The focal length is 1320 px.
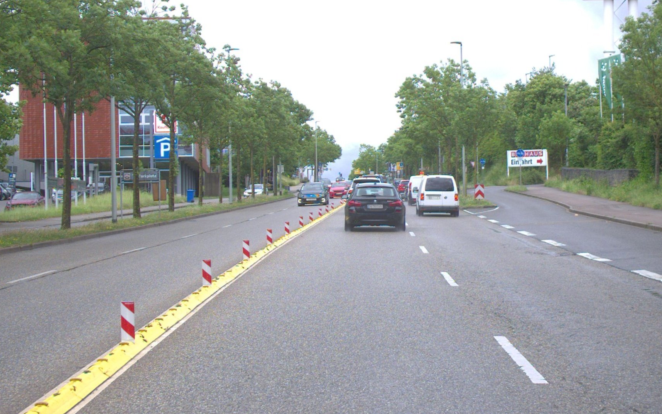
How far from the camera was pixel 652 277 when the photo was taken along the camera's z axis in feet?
70.1

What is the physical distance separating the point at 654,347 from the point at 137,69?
33.7 meters

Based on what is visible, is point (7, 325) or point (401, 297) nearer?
point (7, 325)

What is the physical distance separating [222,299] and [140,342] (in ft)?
18.0

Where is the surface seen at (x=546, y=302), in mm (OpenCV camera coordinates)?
(2751, 1208, 16870)

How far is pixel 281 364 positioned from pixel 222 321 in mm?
3236

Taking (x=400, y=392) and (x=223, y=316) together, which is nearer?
(x=400, y=392)

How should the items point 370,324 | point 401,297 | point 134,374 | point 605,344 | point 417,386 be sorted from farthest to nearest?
point 401,297 > point 370,324 > point 605,344 > point 134,374 > point 417,386

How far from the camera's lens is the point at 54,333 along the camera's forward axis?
13.4 meters

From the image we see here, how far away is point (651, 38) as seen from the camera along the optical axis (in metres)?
51.1

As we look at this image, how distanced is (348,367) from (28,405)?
9.61 ft

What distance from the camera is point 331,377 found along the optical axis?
10.2m

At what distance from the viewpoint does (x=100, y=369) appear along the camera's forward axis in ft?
35.5

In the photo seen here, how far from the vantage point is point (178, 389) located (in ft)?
31.7

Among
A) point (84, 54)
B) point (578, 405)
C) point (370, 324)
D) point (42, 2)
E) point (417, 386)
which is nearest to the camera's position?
point (578, 405)

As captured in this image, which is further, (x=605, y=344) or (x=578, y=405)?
(x=605, y=344)

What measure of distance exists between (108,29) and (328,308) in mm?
26949

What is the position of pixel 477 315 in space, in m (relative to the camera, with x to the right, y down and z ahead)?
(1.67, 1.23, 15.07)

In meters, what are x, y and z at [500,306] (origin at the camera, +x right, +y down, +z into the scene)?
(2.09, 1.21, 16.30)

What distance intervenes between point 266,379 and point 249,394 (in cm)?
86

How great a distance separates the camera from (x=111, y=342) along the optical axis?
11.8 m

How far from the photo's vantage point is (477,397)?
9.45 m

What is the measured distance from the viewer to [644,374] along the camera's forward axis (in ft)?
34.7
